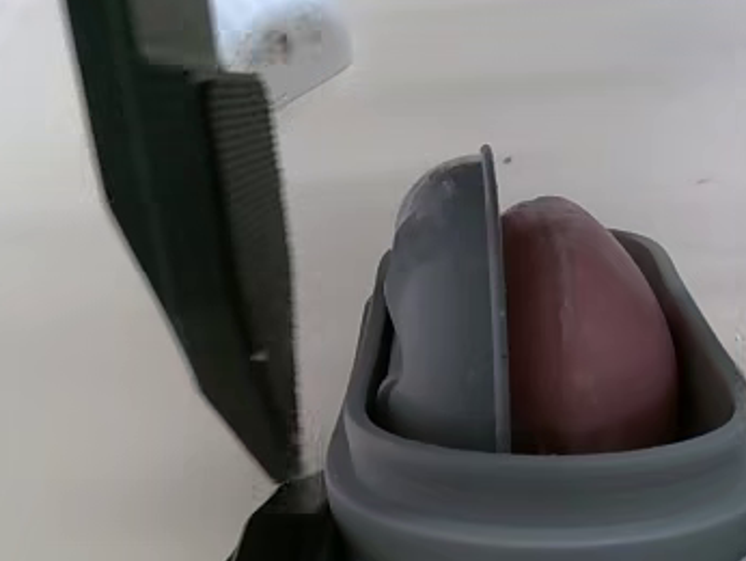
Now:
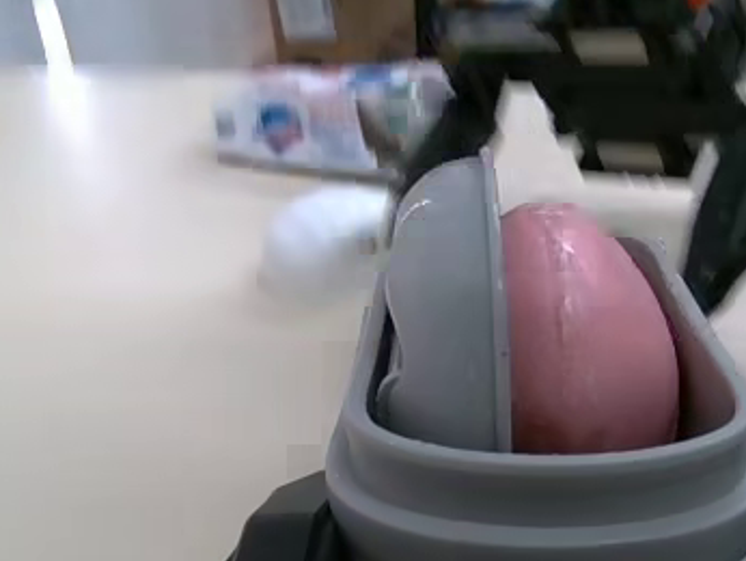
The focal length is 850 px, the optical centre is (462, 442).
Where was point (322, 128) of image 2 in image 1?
out of view
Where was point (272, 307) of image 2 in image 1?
hidden
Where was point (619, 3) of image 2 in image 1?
out of view
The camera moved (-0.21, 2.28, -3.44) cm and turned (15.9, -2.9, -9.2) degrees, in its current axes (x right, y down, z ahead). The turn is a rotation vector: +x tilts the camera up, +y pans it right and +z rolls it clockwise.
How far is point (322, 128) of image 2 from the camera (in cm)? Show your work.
In image 1: out of view, so can't triangulate
Depth ≈ 41.8 cm
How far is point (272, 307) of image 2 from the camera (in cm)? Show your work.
In image 1: hidden, so can't triangulate
Depth ≈ 29.7 cm
